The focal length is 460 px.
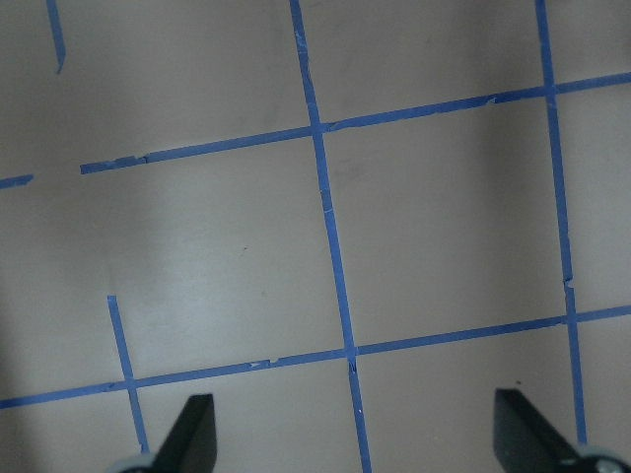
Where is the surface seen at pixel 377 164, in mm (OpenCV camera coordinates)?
(62, -75, 474)

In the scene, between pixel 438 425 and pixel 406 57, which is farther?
pixel 438 425

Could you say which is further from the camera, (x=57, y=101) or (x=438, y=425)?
(x=438, y=425)

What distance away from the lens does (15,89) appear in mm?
472

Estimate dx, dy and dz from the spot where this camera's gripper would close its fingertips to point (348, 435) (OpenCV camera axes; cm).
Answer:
(2.3, 16.5, 35.2)

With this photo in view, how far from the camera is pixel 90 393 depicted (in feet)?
1.682

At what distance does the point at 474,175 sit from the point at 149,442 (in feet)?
1.521

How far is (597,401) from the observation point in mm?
501

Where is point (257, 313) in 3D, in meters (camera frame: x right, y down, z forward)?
(-0.065, 0.084, 0.497)

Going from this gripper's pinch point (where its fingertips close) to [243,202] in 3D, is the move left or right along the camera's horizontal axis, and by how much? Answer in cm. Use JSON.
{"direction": "left", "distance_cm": 9.0}

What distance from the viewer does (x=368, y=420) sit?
0.510 metres

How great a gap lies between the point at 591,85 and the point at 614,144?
6.5 centimetres

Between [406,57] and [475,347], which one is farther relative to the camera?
[475,347]

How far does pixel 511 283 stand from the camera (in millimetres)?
486

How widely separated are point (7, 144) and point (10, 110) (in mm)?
35

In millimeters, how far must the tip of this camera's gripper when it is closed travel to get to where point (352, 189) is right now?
336

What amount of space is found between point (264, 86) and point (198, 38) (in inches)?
3.19

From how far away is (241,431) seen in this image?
1.689 feet

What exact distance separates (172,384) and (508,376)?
0.370 metres

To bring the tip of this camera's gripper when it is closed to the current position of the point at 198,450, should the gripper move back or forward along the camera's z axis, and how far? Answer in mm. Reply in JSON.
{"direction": "back", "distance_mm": 34}

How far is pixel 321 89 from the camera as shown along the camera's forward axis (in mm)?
466

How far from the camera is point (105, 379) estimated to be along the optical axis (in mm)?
510

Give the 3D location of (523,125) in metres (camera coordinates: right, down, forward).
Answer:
(0.209, -0.113, 0.465)

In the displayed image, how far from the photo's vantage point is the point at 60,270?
1.626ft

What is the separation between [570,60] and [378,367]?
14.65 inches
